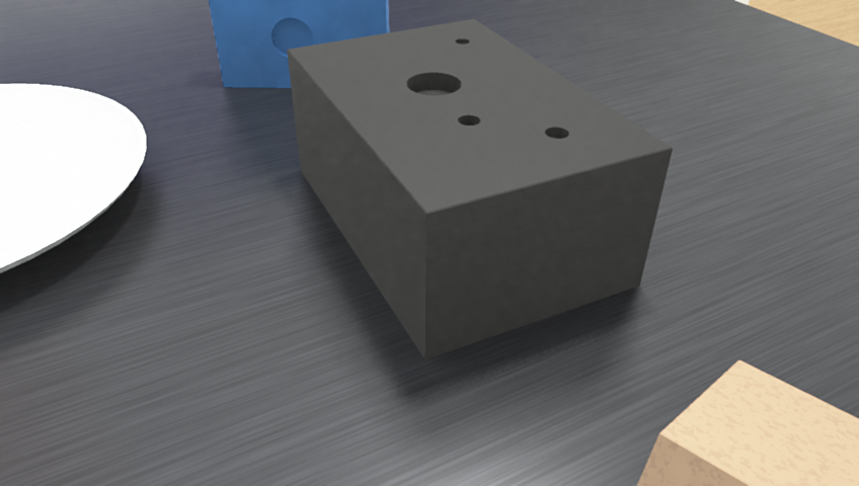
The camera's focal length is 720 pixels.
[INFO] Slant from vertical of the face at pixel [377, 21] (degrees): 0°
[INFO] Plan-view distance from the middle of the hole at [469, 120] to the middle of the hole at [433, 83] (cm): 4.2 cm
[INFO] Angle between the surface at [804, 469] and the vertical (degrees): 69°
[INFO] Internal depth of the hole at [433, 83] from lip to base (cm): 1.0 cm
